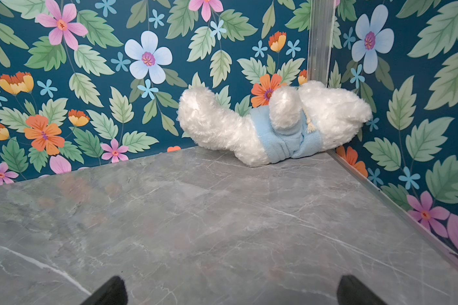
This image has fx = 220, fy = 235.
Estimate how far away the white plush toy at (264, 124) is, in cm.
32.5
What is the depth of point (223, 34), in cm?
41.1
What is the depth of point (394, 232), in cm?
25.3
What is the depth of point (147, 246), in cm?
28.1
